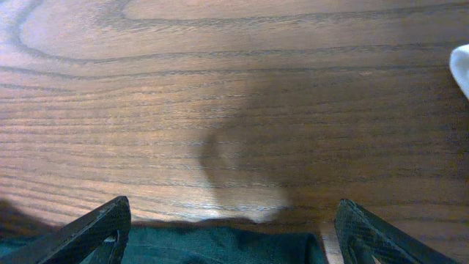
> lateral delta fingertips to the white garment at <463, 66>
Looks like 9.2 centimetres to the right.
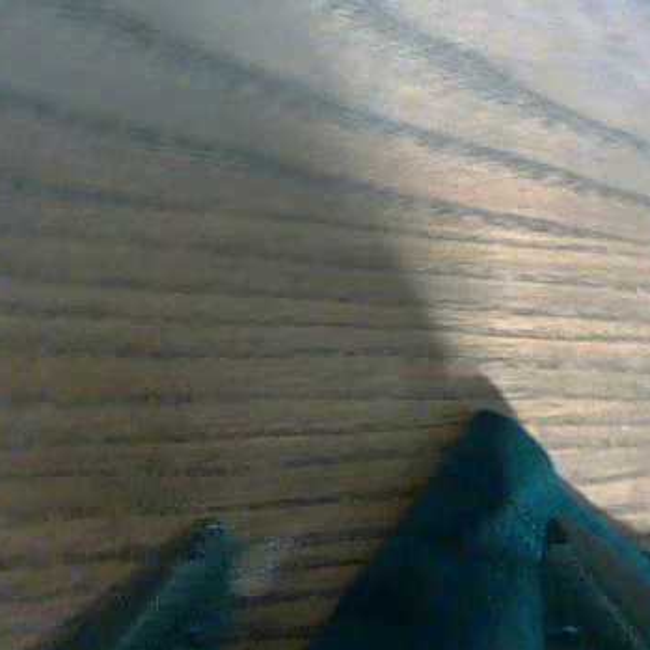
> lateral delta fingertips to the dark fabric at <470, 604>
Looks like 1.7 centimetres to the right.
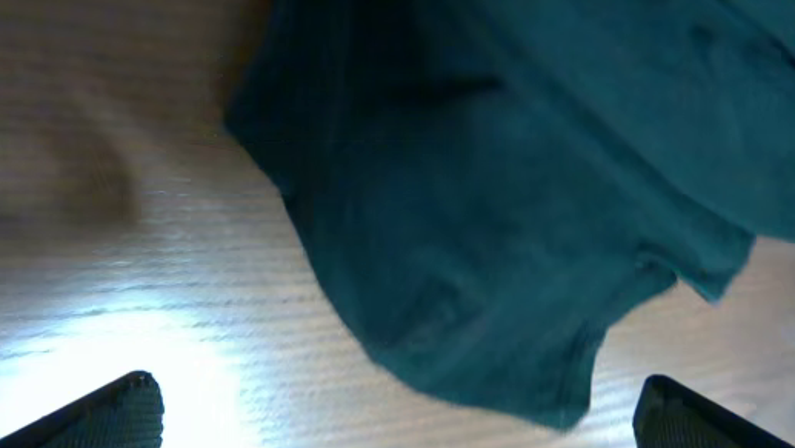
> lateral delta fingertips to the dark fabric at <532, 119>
Looks like 5.1 centimetres to the right.
